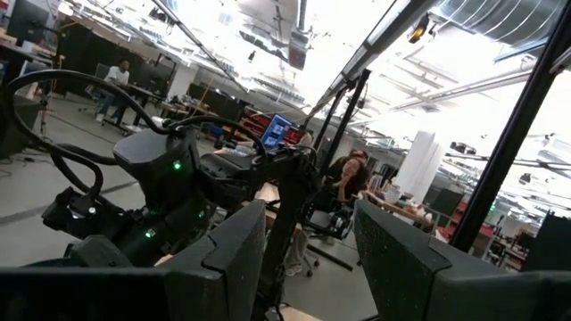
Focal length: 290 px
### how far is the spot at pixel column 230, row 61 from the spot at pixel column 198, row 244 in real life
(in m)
Approx. 5.64 meters

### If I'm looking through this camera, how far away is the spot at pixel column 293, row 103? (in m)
Approx. 5.36 meters

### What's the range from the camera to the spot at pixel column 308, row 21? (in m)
Approx. 3.79 meters

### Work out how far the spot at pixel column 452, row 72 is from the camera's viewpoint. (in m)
Approx. 3.72 meters

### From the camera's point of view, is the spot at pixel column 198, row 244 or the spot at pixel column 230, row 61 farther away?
The spot at pixel column 230, row 61

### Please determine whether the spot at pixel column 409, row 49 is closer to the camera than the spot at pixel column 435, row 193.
Yes

